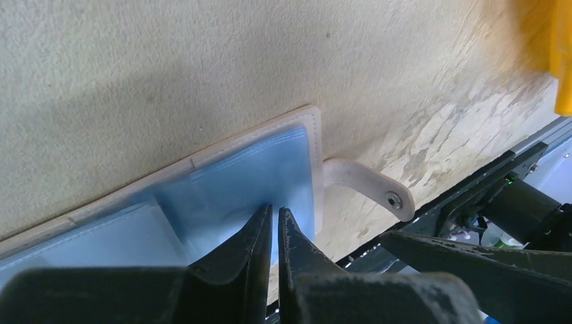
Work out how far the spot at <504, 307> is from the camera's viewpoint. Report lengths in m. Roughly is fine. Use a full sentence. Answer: The distance between the lens and the spot at <504, 307> is 0.12 m.
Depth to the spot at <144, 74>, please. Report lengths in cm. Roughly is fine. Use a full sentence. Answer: The spot at <144, 74> sits 9 cm from the camera.
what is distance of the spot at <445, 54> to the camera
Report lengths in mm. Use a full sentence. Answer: The estimated depth of the spot at <445, 54> from the camera is 159 mm.
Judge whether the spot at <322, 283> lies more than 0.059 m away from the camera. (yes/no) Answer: No.
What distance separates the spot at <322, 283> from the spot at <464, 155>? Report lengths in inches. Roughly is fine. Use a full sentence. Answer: The spot at <464, 155> lies at a distance from the spot at <322, 283> of about 12 in.
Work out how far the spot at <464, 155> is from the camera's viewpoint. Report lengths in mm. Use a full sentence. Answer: The camera sees the spot at <464, 155> at a depth of 276 mm.
